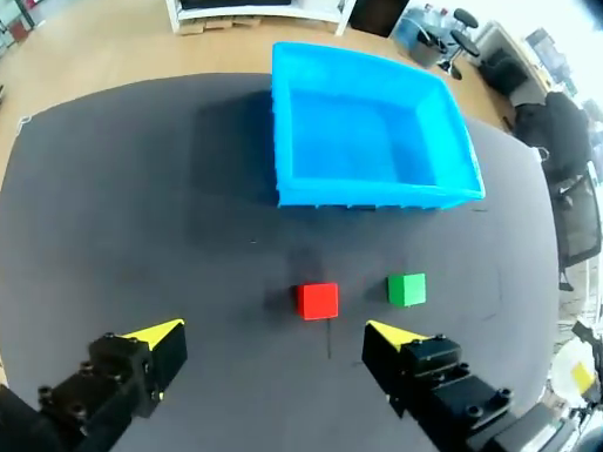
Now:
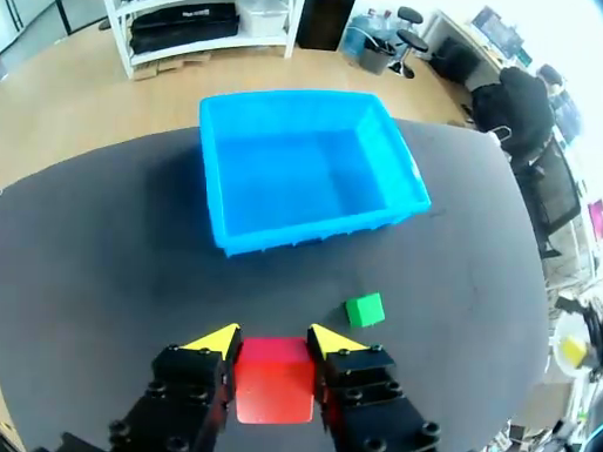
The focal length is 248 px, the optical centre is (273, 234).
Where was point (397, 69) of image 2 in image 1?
[445, 68]
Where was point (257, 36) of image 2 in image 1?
[310, 10]
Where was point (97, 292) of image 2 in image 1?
[123, 228]
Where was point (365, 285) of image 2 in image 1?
[409, 264]
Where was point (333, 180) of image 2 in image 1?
[392, 152]
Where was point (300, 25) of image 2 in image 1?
[356, 6]
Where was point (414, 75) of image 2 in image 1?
[462, 78]
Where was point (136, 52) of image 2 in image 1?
[184, 7]
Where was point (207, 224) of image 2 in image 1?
[259, 170]
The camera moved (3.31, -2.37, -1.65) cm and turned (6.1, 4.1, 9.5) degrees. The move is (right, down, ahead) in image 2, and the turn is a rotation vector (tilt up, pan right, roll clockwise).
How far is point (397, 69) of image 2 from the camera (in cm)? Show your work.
In image 1: (445, 68)
Lens distortion: too large to triangulate
Depth ≈ 159.6 cm
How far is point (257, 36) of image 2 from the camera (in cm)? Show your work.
In image 1: (310, 10)
Lens distortion: too large to triangulate
Depth ≈ 124.6 cm
